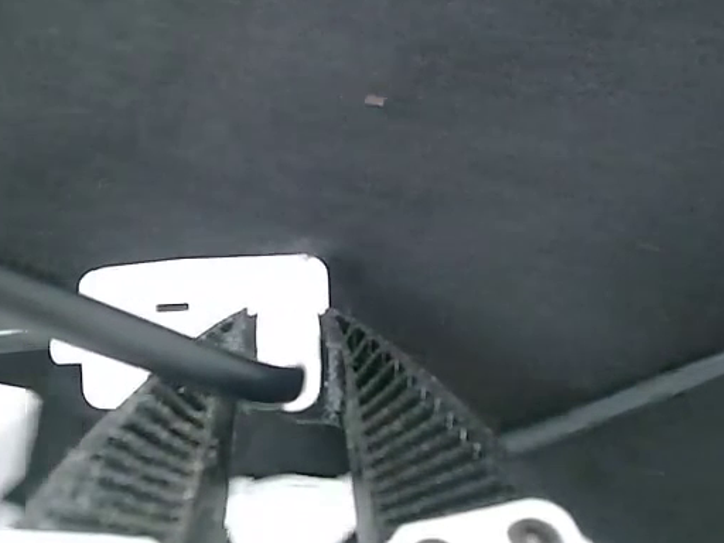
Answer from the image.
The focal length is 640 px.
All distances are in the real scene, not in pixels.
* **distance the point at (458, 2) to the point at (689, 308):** 3.4in.
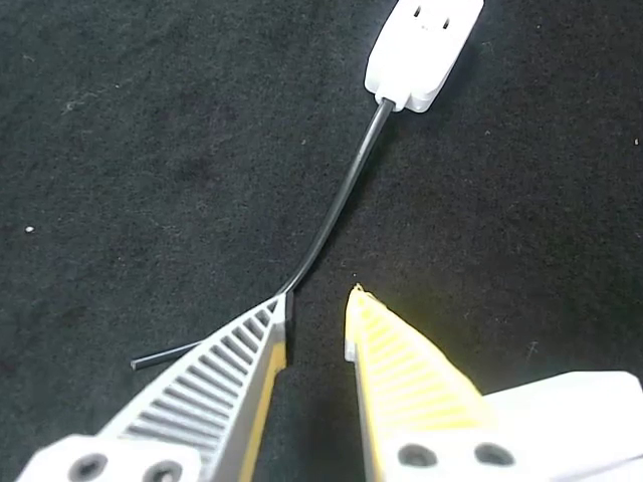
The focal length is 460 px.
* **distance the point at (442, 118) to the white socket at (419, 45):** 1.1in.
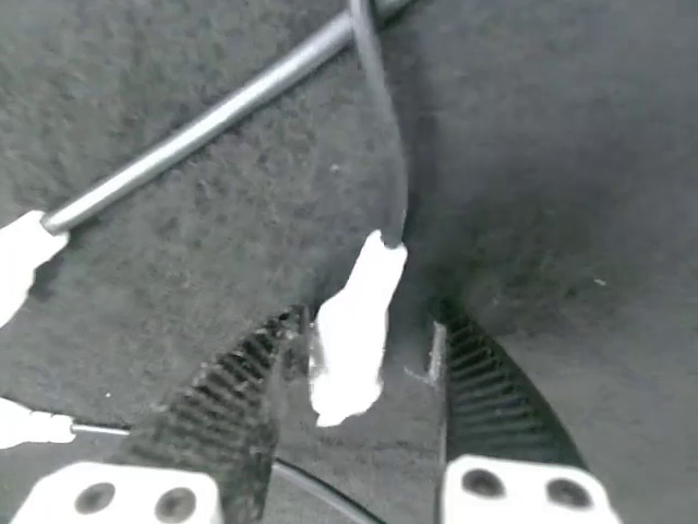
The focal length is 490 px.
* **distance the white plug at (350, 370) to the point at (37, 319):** 3.6in.
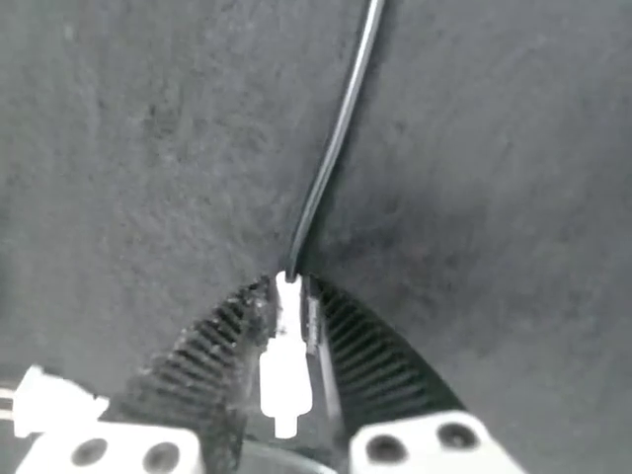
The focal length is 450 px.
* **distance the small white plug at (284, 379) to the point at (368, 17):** 3.6in.
